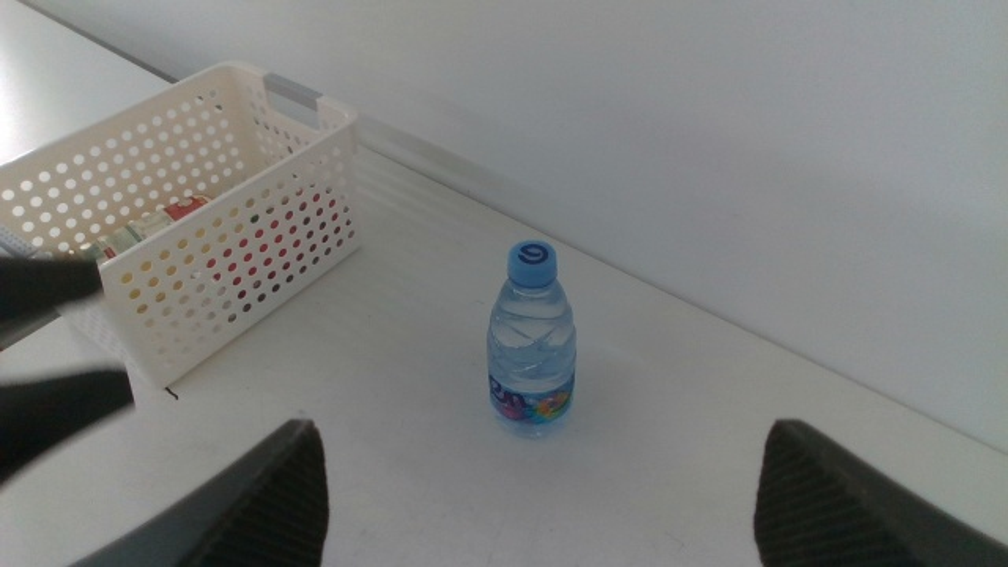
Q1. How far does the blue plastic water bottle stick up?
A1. about 171 mm

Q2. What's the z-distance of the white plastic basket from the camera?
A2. about 727 mm

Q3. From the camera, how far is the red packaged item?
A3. about 713 mm

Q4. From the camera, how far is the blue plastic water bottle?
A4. about 471 mm

